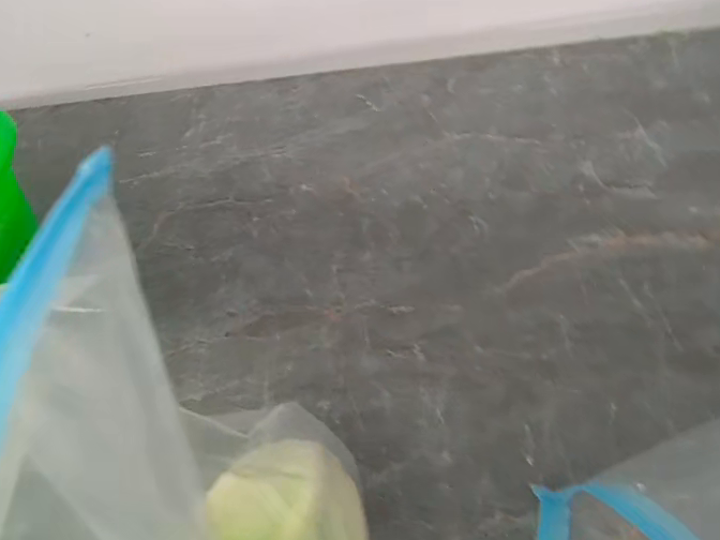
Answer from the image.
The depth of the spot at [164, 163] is 56.1 cm.
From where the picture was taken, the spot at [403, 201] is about 48.4 cm away.
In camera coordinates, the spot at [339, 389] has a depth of 42.1 cm.
